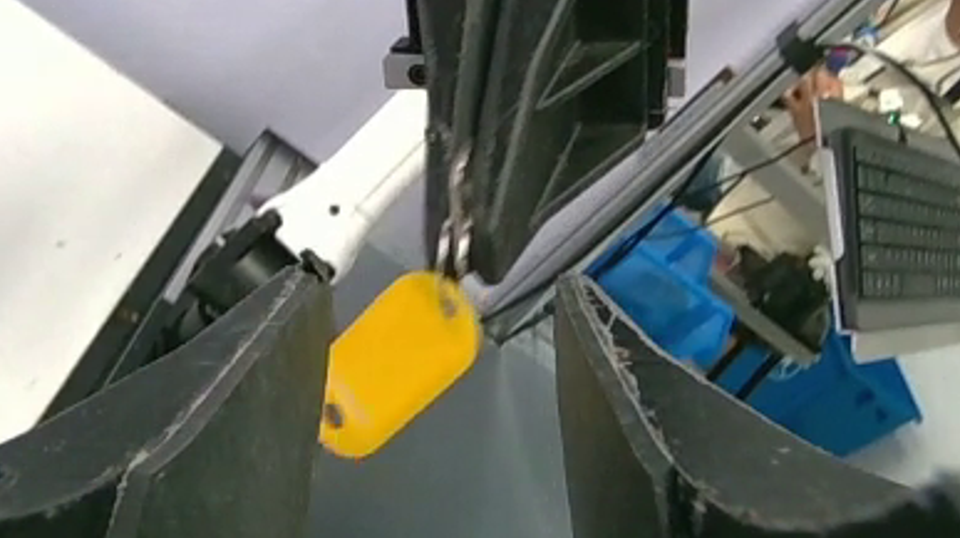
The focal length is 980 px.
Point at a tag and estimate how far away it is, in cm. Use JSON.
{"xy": [400, 360], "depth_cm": 18.2}
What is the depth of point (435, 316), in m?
0.18
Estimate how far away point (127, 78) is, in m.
0.92
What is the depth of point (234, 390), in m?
0.10
